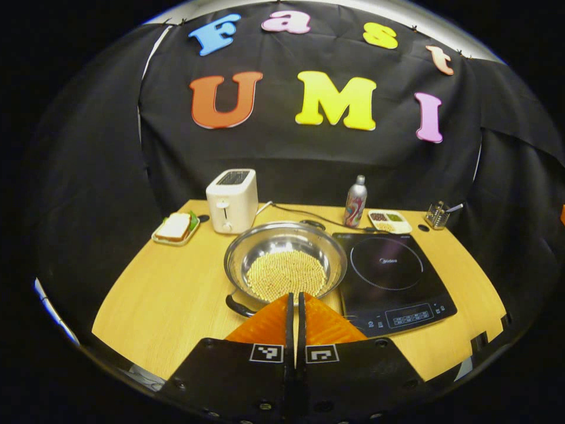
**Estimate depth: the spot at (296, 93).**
62.0 centimetres

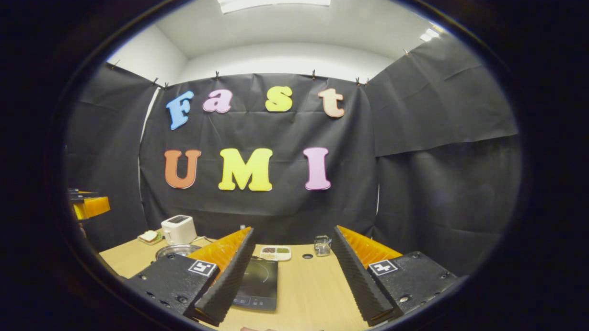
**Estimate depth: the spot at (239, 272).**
7.9 centimetres

